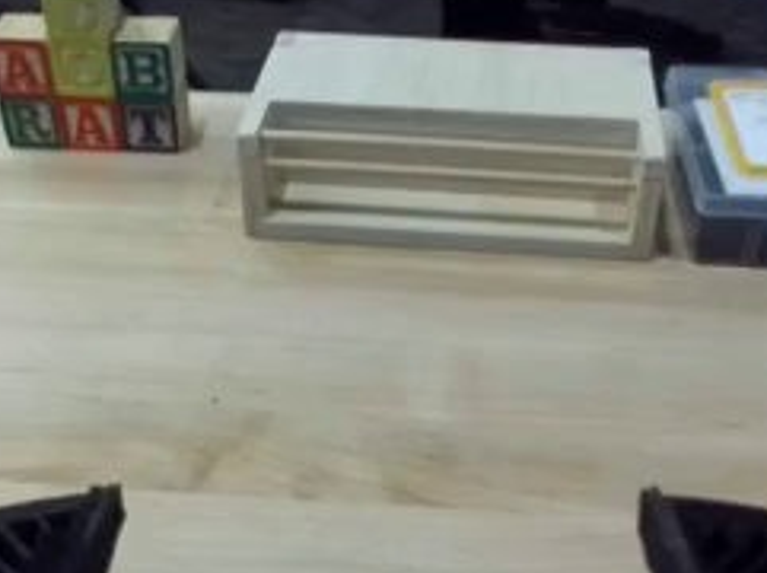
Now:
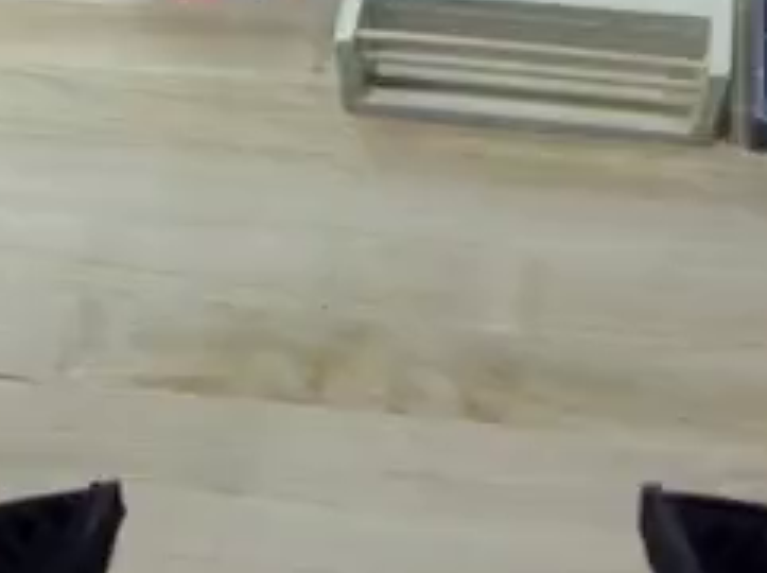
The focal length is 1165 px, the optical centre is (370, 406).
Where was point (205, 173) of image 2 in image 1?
[83, 286]
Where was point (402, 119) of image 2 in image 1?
[312, 241]
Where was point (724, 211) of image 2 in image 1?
[676, 311]
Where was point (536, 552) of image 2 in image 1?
out of view
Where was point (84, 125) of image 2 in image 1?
out of view
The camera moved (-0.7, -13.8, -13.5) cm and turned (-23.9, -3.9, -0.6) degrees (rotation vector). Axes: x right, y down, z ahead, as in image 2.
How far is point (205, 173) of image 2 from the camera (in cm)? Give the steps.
Same point in image 1: (83, 286)
Lens distortion: small
Corrected for the turn = (83, 286) rotated by (23.9, 3.9, 0.6) degrees = (136, -257)
Shift in y = -257 - 173 = -430 px
Pixels from centre = -257 - 406 = -663 px
Depth = (focal length × move down - pixels from centre × move ahead) / shift = (1165 × (-13.8) - (-663) × (-13.5)) / (-430) = (-16077 - 8950.5) / (-430) = -25027.5 / (-430) = 58.2 cm
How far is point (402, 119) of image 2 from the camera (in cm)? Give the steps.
Same point in image 1: (312, 241)
Lens distortion: small
Corrected for the turn = (312, 241) rotated by (23.9, 3.9, 0.6) degrees = (394, -321)
Shift in y = -321 - 119 = -440 px
Pixels from centre = -321 - 406 = -727 px
Depth = (focal length × move down - pixels from centre × move ahead) / shift = (1165 × (-13.8) - (-727) × (-13.5)) / (-440) = (-16077 - 9814.5) / (-440) = -25891.5 / (-440) = 58.8 cm
